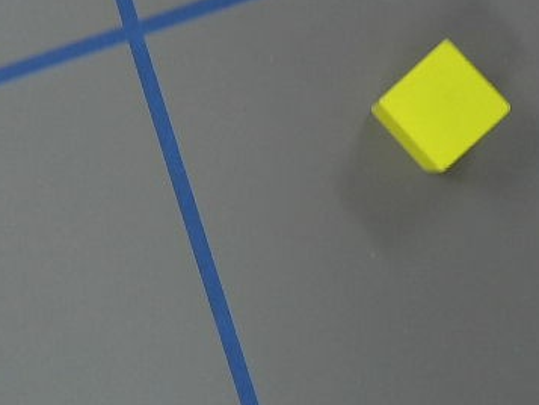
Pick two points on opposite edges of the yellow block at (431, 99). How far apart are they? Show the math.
Physical size ≈ 5.0 cm
Edge pixels: (407, 73), (473, 144)
Size in pixels = √((473 − 407)² + (144 − 73)²) = 97 px
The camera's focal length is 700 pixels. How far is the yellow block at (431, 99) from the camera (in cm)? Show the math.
Distance from the camera = focal length × physical size / size in pixels = 700 × 5.0 / 97 = 36.1 cm
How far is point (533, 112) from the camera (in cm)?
41.7
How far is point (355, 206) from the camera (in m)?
0.418
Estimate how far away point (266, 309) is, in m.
0.416
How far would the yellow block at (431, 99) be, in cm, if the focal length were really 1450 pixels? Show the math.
Distance from the camera = focal length × physical size / size in pixels = 1450 × 5.0 / 97 = 74.7 cm
